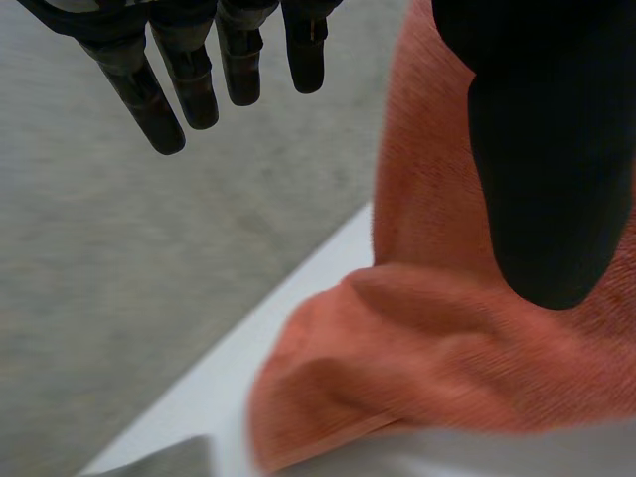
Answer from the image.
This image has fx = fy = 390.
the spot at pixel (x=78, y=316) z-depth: 47.0 cm.
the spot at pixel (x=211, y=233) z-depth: 56.0 cm.
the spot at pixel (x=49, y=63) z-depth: 45.4 cm.
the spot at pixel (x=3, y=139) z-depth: 43.2 cm.
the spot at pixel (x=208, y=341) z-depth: 55.6 cm.
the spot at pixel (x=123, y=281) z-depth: 49.8 cm.
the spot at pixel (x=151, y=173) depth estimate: 51.6 cm.
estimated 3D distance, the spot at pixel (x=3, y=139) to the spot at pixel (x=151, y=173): 15.7 cm.
